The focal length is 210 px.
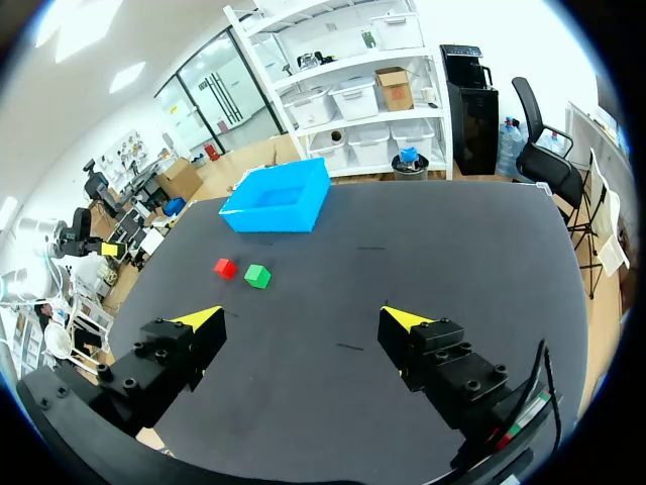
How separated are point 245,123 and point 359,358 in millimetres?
4178

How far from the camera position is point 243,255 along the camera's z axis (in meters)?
0.45

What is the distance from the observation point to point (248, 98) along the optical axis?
3.10m

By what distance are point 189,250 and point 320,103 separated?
1208 millimetres

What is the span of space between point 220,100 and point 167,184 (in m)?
1.86

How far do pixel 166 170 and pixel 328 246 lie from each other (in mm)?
3669

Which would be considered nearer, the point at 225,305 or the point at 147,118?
the point at 225,305

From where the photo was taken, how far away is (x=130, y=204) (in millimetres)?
2766

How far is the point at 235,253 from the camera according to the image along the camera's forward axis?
0.46 m

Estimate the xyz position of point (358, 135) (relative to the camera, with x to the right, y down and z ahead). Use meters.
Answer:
(0.365, -0.756, 1.467)

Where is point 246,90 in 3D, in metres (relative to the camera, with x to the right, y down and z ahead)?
(-1.111, -2.531, 2.975)

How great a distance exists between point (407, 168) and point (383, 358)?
130.4cm

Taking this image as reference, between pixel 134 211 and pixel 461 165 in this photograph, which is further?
pixel 134 211

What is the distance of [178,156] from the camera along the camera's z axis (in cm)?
398.3

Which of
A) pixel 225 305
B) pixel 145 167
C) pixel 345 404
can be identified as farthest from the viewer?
pixel 145 167

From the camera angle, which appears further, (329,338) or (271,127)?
(271,127)

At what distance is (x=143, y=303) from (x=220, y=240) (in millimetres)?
335

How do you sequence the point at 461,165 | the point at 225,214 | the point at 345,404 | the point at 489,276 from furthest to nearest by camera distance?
the point at 461,165 > the point at 225,214 > the point at 489,276 > the point at 345,404

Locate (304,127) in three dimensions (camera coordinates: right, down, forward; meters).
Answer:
(-0.046, -0.783, 1.414)

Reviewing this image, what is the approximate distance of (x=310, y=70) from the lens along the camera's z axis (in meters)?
1.08

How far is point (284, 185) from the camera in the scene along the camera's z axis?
54.9 centimetres

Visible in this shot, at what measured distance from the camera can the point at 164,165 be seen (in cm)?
303.2

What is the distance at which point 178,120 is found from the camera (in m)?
3.63
